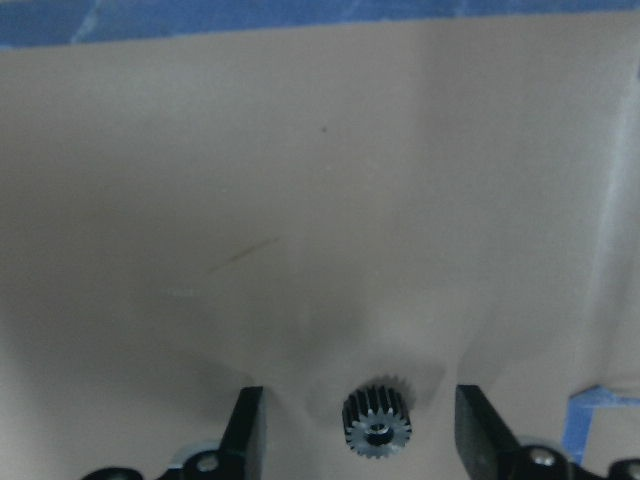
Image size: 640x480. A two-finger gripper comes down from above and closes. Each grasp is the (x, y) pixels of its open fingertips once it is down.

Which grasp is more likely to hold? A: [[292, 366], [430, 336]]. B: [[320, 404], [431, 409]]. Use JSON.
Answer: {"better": "B", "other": "misses"}

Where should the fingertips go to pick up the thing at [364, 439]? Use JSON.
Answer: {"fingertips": [[310, 428], [439, 402]]}

